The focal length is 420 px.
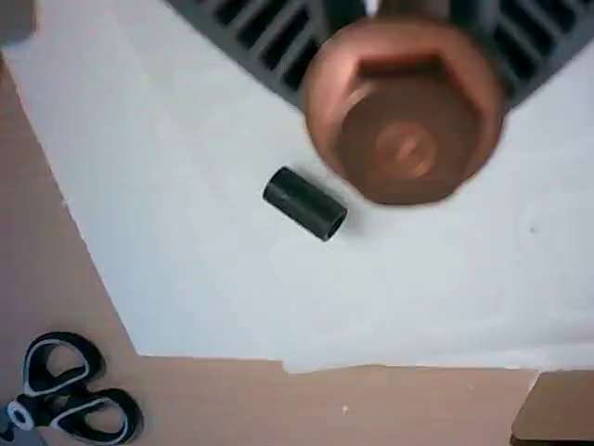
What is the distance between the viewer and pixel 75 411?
23.8cm

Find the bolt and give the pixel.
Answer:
(401, 111)
